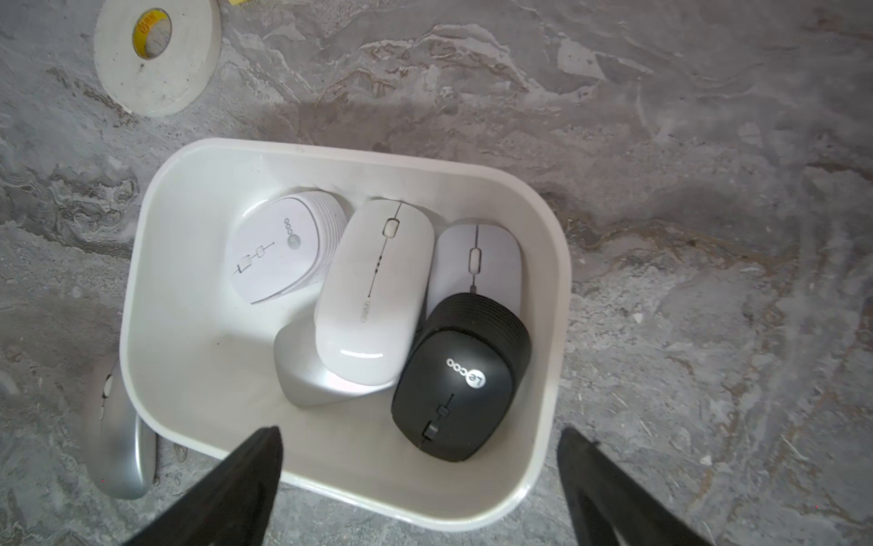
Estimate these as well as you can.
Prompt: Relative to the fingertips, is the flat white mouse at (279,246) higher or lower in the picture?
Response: The flat white mouse at (279,246) is higher in the picture.

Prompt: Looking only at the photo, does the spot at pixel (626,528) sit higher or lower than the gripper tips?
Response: In the photo, the spot at pixel (626,528) appears lower than the gripper tips.

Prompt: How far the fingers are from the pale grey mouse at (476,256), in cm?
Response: It's 11.9 centimetres.

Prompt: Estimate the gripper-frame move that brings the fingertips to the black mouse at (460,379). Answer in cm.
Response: Go 2.0 centimetres to the right, 2.8 centimetres down and 5.3 centimetres forward.

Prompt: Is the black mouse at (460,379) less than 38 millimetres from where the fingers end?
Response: no

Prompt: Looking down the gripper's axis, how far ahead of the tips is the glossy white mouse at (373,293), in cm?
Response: Estimated 8.5 centimetres.

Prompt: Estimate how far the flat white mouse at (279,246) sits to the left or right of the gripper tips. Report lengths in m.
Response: Approximately 0.096 metres to the left.

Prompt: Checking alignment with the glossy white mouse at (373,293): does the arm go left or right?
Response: Left, I think.

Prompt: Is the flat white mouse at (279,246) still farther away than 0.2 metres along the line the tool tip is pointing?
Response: no

